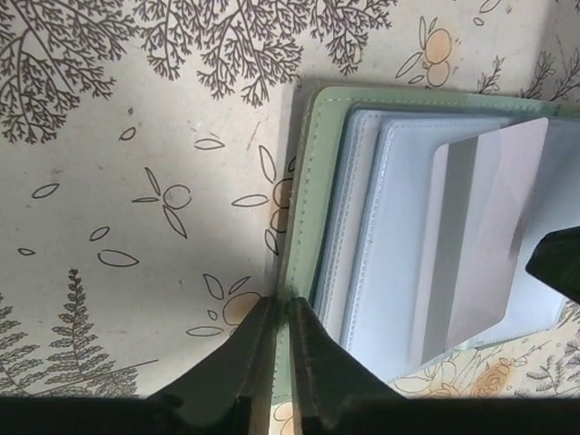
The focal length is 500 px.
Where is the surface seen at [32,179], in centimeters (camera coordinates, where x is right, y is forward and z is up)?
(-5.4, 10.5, 0.8)

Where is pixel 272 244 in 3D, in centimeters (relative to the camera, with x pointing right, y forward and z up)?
(-0.5, 14.2, -0.8)

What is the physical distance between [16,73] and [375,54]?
87 mm

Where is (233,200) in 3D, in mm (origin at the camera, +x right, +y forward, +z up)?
(-15, 130, 4)

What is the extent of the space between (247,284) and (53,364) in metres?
0.054

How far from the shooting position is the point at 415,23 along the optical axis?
0.138m

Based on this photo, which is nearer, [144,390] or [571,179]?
[144,390]

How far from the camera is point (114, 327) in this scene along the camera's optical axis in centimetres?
12.7

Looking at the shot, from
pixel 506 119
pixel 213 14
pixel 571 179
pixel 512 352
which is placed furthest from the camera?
pixel 512 352

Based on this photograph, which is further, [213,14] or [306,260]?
[306,260]

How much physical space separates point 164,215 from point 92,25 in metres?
0.044

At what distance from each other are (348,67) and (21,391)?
0.117 metres

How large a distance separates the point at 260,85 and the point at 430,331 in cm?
10.7

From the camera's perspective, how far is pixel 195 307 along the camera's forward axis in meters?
0.137

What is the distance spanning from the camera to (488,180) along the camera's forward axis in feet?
0.528

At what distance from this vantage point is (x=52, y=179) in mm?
106

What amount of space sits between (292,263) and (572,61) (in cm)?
12.6

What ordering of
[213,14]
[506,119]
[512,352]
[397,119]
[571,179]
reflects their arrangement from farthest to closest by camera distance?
[512,352] > [571,179] > [506,119] > [397,119] > [213,14]

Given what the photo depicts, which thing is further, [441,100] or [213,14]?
[441,100]

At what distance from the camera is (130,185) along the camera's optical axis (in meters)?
0.115

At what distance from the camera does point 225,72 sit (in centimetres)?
11.7

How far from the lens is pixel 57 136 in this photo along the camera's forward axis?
104 mm

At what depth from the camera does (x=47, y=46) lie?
97 millimetres
